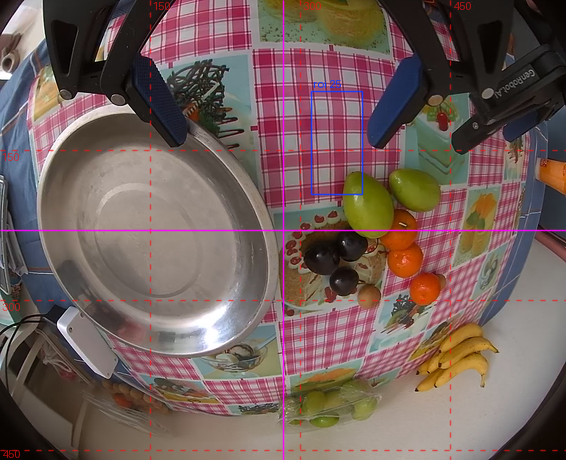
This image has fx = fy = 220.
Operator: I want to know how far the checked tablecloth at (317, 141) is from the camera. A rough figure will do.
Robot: 16 centimeters.
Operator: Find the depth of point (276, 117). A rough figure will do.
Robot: 15 centimeters.
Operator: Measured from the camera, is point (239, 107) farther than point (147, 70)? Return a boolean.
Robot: True
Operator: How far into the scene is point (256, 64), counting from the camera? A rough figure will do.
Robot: 13 centimeters.
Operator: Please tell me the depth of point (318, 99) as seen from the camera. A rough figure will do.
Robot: 15 centimeters.
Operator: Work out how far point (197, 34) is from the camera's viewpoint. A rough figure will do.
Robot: 12 centimeters.
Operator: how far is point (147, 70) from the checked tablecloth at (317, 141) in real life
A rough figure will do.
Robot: 13 centimeters.
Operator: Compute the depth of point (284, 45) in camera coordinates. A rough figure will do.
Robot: 13 centimeters.
